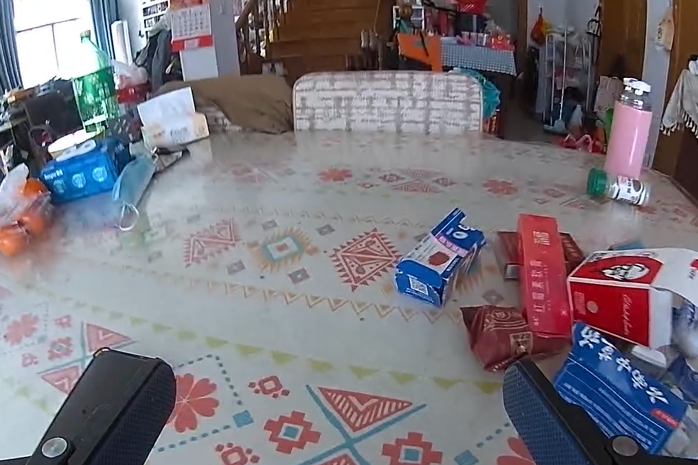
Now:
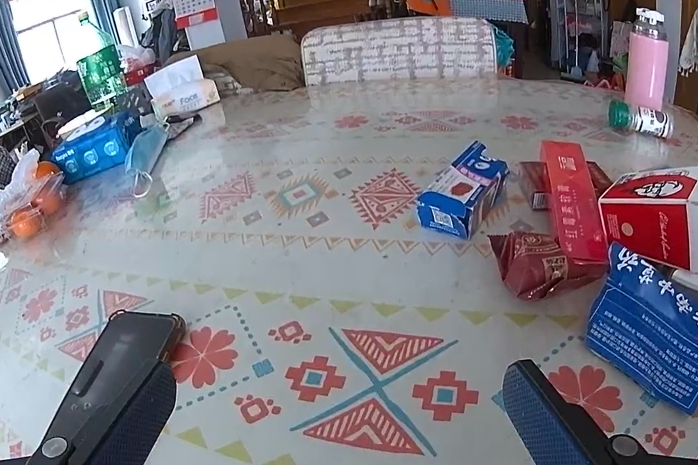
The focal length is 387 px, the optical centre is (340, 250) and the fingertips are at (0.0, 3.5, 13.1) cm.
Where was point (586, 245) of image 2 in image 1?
[552, 319]
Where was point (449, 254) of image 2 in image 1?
[423, 321]
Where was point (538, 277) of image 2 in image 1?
[504, 351]
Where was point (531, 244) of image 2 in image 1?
[500, 319]
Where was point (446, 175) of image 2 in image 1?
[425, 243]
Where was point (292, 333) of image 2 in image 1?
[271, 388]
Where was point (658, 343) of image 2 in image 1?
[612, 414]
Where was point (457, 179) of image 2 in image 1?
[435, 248]
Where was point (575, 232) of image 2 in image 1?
[542, 306]
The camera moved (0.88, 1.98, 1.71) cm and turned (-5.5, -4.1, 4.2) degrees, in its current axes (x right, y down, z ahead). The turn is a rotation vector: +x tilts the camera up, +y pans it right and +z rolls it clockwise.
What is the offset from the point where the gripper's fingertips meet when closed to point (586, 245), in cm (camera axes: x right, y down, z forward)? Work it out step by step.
Same point in image 1: (552, 319)
Lens distortion: too large to triangulate
Depth ≈ 23.9 cm
Right of the camera ≈ 17.7 cm
Down from the camera ≈ -0.3 cm
From the fingertips = (right, down, depth) − fingertips = (17.7, -0.3, 23.9) − (0.0, 3.5, 13.1) = (17.7, -3.8, 10.8) cm
Is that point where the fingertips would close? no
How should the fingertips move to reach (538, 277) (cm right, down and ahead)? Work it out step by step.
Same point in image 1: (504, 351)
Lens distortion: too large to triangulate
Depth ≈ 21.1 cm
Right of the camera ≈ 11.9 cm
Down from the camera ≈ 1.6 cm
From the fingertips = (right, down, depth) − fingertips = (11.9, 1.6, 21.1) − (0.0, 3.5, 13.1) = (11.9, -1.9, 8.0) cm
Is that point where the fingertips would close? no
